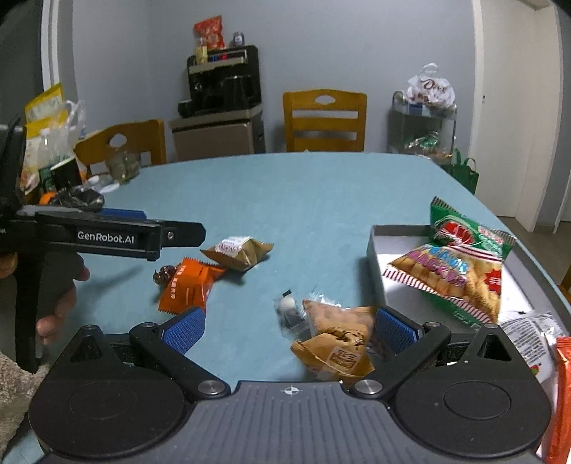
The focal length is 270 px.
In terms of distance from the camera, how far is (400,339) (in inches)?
4.15

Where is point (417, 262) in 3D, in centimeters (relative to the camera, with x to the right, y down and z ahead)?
(10.4, 1.5, 20.3)

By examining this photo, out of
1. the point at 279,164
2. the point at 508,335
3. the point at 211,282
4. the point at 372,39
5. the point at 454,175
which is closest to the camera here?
the point at 508,335

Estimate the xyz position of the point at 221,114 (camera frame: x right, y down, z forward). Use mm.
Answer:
(-320, -590, 1065)

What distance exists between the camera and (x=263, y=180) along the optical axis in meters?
0.510

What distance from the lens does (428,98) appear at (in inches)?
40.04

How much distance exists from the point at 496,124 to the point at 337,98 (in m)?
1.220

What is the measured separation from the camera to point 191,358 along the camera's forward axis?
0.645 ft

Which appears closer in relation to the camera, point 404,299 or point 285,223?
point 404,299

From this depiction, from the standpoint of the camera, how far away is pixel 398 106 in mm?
1160

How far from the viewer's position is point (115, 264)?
30.8 centimetres

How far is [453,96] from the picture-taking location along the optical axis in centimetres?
101.5

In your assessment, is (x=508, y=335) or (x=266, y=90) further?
(x=266, y=90)

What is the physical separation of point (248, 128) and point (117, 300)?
102.1 cm

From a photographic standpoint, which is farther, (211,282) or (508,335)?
(211,282)

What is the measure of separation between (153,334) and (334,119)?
1346mm

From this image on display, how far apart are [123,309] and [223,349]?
0.131 meters

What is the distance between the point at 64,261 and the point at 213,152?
112.3 cm

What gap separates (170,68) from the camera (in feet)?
4.005

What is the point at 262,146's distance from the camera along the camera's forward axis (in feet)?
4.575

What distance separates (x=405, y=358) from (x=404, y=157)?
2.150 ft

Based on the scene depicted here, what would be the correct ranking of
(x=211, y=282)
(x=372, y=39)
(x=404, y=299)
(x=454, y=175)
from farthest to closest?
(x=454, y=175) > (x=372, y=39) > (x=211, y=282) > (x=404, y=299)

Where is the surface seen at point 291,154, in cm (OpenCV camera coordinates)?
(-0.1, -22.7, 64.3)
